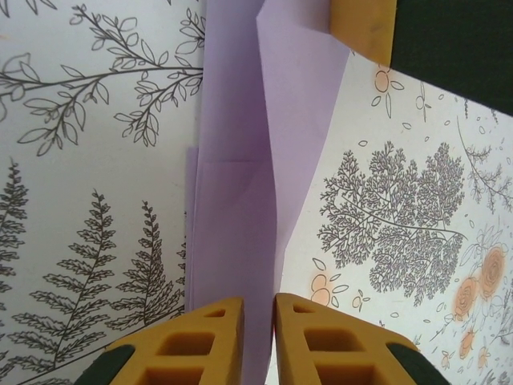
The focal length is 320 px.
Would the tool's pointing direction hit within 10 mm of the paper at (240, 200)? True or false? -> False.
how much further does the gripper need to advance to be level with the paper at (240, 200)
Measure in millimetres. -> 19 mm.
